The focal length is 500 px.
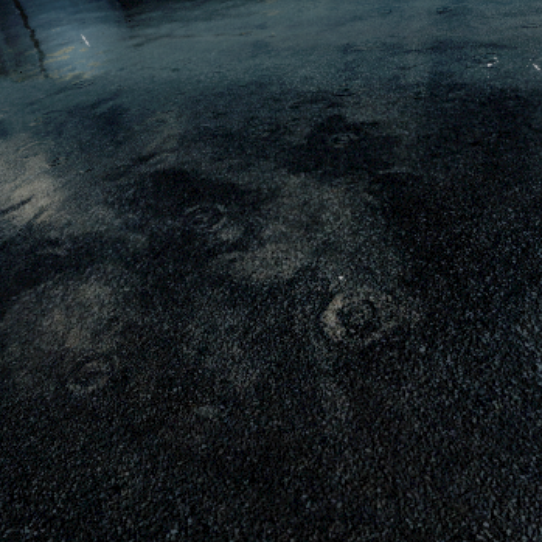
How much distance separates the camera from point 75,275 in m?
2.25

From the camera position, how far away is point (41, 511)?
4.62ft

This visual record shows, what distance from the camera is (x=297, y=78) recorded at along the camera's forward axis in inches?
146

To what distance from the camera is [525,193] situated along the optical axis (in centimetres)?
214

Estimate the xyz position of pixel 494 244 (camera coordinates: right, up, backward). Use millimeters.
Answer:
(876, 104, -1921)

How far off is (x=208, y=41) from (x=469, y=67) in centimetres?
271

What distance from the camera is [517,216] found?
6.65ft

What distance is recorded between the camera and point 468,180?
2288 millimetres

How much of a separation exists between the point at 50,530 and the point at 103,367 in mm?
557

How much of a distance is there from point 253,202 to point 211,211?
0.21 meters

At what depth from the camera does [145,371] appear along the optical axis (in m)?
1.74

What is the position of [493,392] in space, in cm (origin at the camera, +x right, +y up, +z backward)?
(65, -35, -144)

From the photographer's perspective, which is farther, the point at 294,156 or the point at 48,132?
the point at 48,132

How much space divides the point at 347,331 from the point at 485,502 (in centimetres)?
67

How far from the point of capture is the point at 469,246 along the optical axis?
194 cm

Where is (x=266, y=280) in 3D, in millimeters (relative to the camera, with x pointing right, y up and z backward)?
(-16, -37, -1997)

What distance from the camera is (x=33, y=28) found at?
23.0 ft

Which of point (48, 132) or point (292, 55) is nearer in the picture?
point (48, 132)

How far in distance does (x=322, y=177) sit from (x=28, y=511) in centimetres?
186

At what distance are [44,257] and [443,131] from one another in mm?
2169

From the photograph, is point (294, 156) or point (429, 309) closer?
point (429, 309)

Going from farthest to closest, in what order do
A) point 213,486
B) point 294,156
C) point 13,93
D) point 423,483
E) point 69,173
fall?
point 13,93 > point 69,173 > point 294,156 > point 213,486 > point 423,483

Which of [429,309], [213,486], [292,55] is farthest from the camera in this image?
[292,55]
